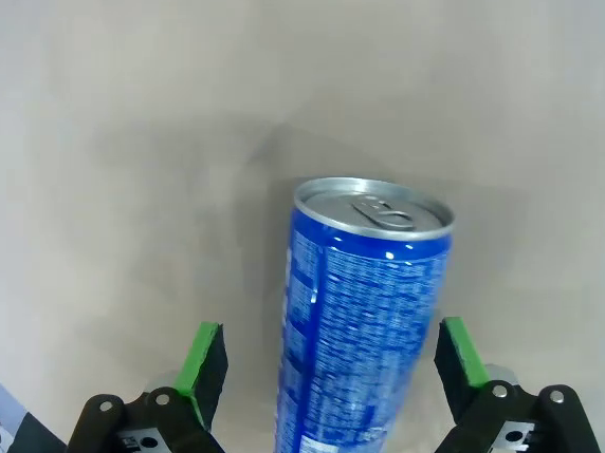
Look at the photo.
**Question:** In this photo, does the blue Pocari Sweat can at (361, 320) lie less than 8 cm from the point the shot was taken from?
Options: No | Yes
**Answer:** No

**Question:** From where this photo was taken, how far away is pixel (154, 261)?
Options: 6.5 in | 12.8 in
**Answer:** 6.5 in

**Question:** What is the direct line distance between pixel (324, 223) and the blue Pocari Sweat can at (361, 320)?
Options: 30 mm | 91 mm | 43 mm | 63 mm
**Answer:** 30 mm

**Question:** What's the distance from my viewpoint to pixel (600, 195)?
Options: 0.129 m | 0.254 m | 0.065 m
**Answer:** 0.129 m

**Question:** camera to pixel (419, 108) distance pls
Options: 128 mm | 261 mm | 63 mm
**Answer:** 128 mm

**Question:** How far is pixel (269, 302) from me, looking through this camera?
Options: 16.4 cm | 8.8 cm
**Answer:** 16.4 cm

